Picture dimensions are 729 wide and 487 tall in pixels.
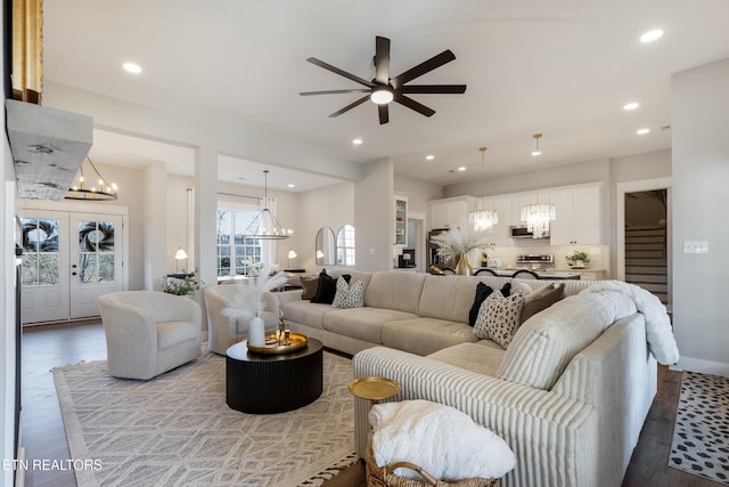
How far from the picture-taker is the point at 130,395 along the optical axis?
2.85 meters

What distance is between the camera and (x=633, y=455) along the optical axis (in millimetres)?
1991

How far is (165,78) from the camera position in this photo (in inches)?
135

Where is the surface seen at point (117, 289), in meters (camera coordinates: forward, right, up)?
(6.69, -4.83, -0.89)

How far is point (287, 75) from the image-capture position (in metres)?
3.42

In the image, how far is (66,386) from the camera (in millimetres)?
3037

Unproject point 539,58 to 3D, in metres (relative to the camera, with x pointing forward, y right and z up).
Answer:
(3.11, 1.59, 1.68)

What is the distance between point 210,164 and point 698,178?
5.46m

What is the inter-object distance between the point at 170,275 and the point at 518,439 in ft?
21.9

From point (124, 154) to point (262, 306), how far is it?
196 inches

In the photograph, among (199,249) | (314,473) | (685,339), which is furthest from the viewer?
(199,249)

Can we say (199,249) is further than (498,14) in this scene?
Yes

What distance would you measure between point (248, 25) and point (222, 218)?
6.34 m

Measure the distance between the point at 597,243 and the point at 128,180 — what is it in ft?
29.9

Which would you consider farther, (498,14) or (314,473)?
(498,14)

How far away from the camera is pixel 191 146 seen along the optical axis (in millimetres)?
4473

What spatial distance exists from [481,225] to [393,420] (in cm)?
532

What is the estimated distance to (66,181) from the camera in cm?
183

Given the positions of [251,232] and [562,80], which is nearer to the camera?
[562,80]

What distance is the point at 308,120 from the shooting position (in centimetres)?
459

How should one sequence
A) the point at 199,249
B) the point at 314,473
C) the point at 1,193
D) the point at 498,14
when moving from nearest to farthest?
the point at 1,193, the point at 314,473, the point at 498,14, the point at 199,249

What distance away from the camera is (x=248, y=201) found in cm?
860

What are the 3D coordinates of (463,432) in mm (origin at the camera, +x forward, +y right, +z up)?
(1176, 339, -651)
